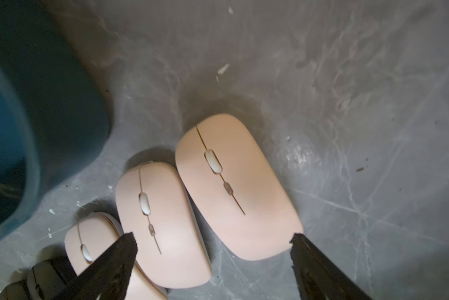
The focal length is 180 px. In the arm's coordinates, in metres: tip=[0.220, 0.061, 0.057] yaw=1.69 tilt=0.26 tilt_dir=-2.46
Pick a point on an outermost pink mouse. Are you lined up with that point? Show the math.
Outermost pink mouse: at (235, 187)
Going straight down, the gripper lands at: (213, 208)
Gap right in the picture: about 0.015 m
Gap up in the picture: about 0.016 m
Picture right, in the arm's axes = (cos(yaw), sin(yaw)) = (cos(1.69), sin(1.69)) = (-0.119, 0.993)
Picture up, in the arm's axes = (-sin(yaw), cos(yaw)) = (-0.993, -0.119)
Move = gap right * picture right + gap up * picture up = 0.015 * (-0.119, 0.993) + 0.016 * (-0.993, -0.119) = (-0.018, 0.013) m
Goal = tip + move = (0.220, 0.061) + (-0.018, 0.013) = (0.202, 0.074) m
Distance to move = sqrt((-0.018)^2 + 0.013^2) = 0.022 m
Lined up (within 0.02 m)? 0.022 >= 0.02, so no
